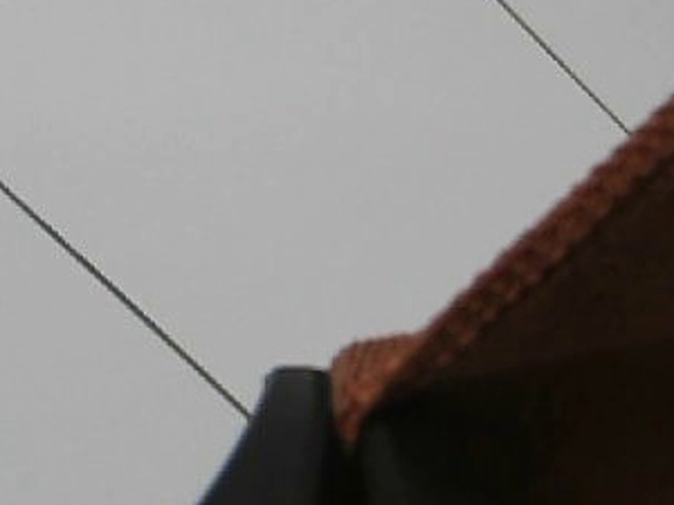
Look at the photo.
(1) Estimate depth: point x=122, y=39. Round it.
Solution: approximately 75 centimeters
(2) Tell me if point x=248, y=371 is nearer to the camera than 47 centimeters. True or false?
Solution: false
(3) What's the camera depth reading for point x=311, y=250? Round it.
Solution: approximately 81 centimeters
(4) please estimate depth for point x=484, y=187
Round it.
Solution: approximately 85 centimeters
